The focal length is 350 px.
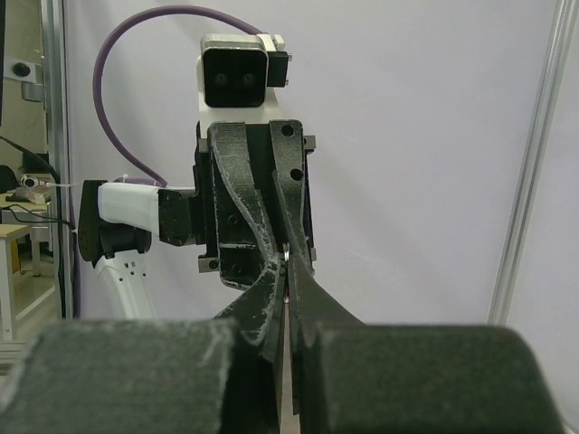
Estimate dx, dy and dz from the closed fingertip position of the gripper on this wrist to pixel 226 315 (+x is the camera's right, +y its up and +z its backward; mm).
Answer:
(-14, -5, 67)

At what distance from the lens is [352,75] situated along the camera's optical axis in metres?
0.730

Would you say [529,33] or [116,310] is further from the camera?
[529,33]

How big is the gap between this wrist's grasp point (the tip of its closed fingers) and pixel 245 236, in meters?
0.068

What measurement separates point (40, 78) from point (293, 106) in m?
0.473

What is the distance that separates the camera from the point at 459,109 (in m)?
0.774

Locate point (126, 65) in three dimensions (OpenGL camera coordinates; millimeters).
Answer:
(-318, 297, -673)

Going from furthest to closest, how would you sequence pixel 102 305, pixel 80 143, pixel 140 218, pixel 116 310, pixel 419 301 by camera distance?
pixel 419 301, pixel 102 305, pixel 80 143, pixel 116 310, pixel 140 218

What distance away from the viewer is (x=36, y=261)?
2.937 m

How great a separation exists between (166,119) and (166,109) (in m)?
0.019

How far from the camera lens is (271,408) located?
0.066 m

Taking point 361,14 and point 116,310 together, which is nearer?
point 116,310

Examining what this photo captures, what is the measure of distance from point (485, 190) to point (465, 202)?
0.056m

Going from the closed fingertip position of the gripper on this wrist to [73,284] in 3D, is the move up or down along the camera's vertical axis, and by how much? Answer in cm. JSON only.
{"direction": "down", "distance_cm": 11.6}

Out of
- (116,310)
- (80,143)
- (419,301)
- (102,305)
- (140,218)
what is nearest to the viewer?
(140,218)

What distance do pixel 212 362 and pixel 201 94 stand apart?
0.762ft

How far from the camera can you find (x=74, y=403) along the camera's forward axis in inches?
1.16

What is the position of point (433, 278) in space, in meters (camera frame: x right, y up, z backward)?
(0.349, -0.145, -0.856)

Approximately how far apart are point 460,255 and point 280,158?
775 mm

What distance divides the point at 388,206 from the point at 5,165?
3204mm

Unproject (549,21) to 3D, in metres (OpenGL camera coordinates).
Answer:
(0.561, 0.430, -0.758)

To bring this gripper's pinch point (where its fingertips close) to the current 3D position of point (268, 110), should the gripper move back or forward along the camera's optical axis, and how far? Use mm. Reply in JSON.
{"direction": "forward", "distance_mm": 99}

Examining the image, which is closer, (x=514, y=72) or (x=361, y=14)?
(x=361, y=14)

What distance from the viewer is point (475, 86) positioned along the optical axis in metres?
0.767

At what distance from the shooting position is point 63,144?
2.186ft

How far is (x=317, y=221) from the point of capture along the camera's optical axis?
2.584ft

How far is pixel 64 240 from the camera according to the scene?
2.279 feet
